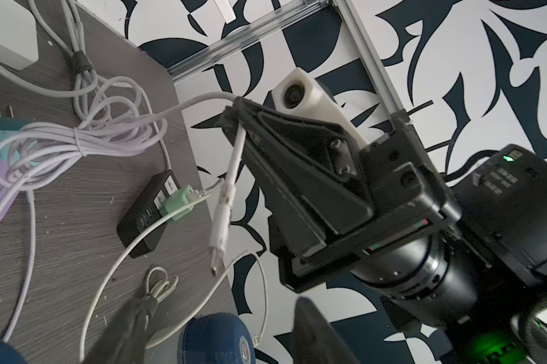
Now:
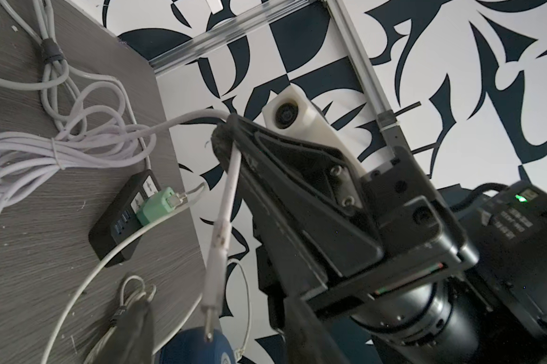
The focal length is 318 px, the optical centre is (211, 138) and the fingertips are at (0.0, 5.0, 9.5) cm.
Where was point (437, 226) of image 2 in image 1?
[419, 187]
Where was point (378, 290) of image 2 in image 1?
[372, 246]
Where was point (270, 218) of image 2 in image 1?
[273, 187]
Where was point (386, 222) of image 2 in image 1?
[378, 186]
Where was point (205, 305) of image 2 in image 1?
[211, 251]
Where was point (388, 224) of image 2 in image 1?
[379, 187]
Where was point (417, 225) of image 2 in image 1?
[403, 187]
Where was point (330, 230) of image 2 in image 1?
[326, 194]
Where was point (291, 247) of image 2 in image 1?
[293, 210]
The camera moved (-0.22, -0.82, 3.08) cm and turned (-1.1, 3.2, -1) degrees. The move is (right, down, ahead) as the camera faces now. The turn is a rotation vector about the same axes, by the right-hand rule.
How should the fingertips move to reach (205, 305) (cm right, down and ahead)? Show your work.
In image 1: (211, 251)
Lens distortion: small
Corrected for the turn = (211, 251) rotated by (1.1, -3.2, 1) degrees = (191, 244)
Shift in y = 244 - 305 = -61 px
Pixels from centre = 244 - 138 = 106 px
Depth = (focal length · move down - pixels from centre · move ahead) / shift = (318 · (-0.82) - 106 · 3.08) / (-61) = (-260.76 - 326.48) / (-61) = -587.24 / (-61) = 9.6 cm
Right of the camera ≈ -0.2 cm
Down from the camera ≈ 4.7 cm
From the fingertips = (right, down, depth) - fingertips = (-0.2, 4.7, 9.6) - (0.0, 5.0, 9.5) = (-0.2, -0.3, 0.1) cm
Between the fingers? yes
